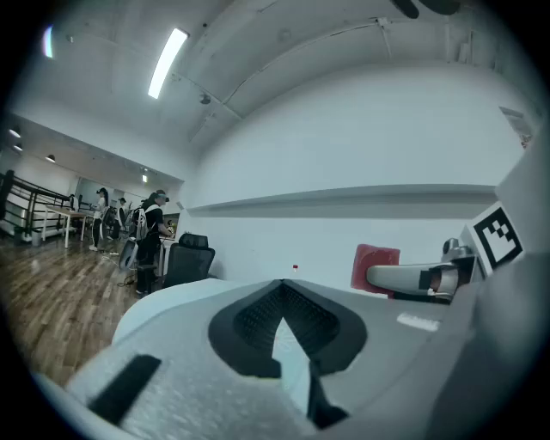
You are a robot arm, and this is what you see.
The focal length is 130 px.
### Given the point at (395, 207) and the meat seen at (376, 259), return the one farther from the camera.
Looks like the point at (395, 207).

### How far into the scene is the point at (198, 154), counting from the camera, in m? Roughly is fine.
Roughly 3.12 meters from the viewpoint.

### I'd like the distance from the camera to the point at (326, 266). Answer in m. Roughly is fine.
The depth is 0.86 meters.

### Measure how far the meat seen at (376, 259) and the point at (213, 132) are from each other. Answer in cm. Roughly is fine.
Straight line: 350 centimeters.

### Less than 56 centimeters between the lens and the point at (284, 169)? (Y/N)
N

